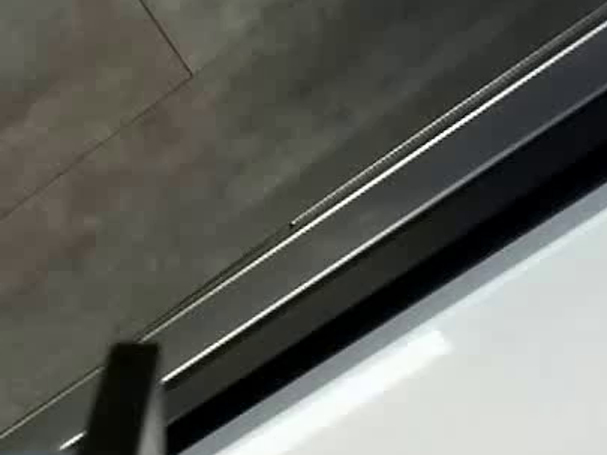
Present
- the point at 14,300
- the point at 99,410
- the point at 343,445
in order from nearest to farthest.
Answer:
1. the point at 99,410
2. the point at 343,445
3. the point at 14,300

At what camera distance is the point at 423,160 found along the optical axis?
35.1 centimetres

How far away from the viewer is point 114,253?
122.8 cm

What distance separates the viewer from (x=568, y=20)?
1116 millimetres

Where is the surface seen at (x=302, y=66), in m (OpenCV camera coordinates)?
(-0.003, -0.169, 1.164)

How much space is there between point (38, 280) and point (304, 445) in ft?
3.167

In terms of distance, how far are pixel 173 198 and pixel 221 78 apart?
0.141 meters

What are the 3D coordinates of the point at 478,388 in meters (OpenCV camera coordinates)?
(0.051, 0.047, 0.322)

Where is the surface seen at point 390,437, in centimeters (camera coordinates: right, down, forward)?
(2.6, 6.3, 32.9)

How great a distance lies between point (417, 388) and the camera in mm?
325

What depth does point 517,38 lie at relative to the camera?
3.692 ft

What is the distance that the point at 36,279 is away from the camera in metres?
1.249

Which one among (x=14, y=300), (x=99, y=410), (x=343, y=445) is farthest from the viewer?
(x=14, y=300)

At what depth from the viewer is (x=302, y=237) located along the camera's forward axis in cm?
37.1

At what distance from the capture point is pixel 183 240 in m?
1.212

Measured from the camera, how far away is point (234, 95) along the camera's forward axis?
1179 mm

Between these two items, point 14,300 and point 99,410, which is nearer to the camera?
point 99,410

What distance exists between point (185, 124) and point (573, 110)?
2.933 ft

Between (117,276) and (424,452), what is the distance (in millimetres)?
937

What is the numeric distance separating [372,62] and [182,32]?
0.206 meters

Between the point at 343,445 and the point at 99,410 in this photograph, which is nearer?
the point at 99,410

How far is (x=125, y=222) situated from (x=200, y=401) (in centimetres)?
86.9
